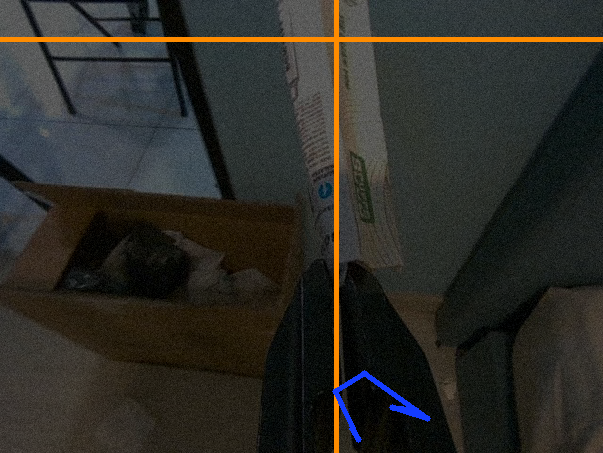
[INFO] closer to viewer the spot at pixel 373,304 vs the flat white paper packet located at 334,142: the spot at pixel 373,304
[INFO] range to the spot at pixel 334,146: 11.3 cm
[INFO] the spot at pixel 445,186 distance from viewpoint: 53.8 cm
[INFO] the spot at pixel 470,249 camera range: 66.0 cm
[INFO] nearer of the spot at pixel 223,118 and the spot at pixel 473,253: the spot at pixel 223,118
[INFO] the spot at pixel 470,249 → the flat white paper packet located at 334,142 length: 61.8 cm
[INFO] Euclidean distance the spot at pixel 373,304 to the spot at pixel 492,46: 38.1 cm
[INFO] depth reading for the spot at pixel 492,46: 36.8 cm
